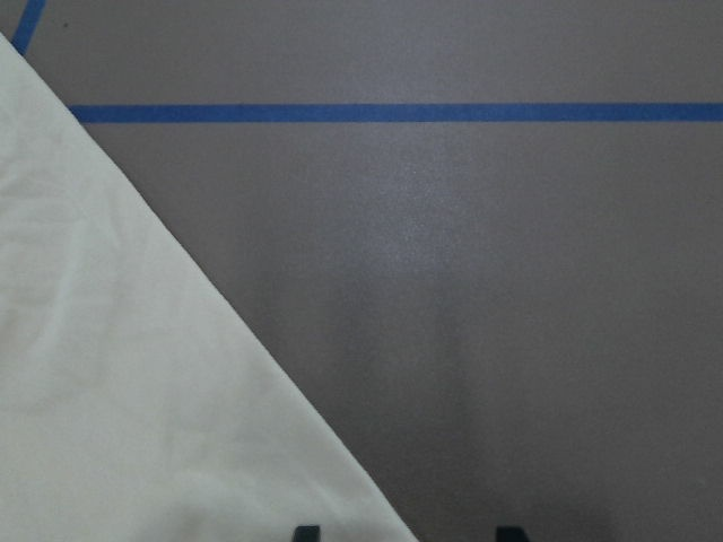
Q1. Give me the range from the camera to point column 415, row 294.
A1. 19.8 centimetres, roughly.

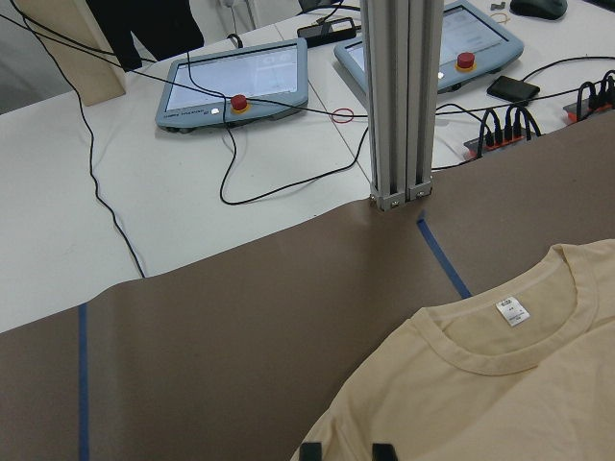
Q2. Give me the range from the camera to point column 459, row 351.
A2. 41.4 centimetres, roughly.

